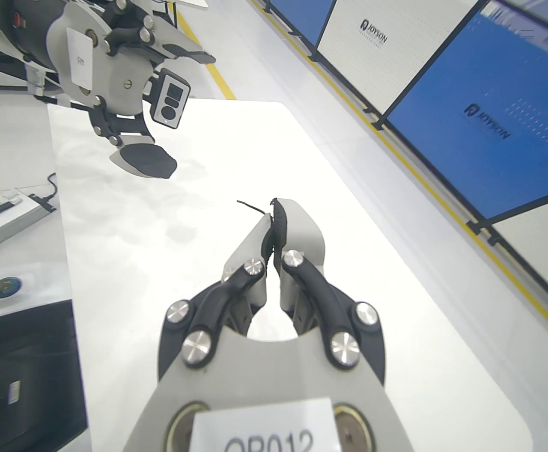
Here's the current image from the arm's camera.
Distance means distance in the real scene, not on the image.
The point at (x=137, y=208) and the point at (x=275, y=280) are 27.1cm apart.
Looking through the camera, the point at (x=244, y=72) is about 191.7cm away.
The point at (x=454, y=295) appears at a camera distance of 134.9cm.
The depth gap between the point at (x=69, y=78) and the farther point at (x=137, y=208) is 16.2cm.
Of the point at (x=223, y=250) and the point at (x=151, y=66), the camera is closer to the point at (x=151, y=66).
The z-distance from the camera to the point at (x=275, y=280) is 34.3cm.
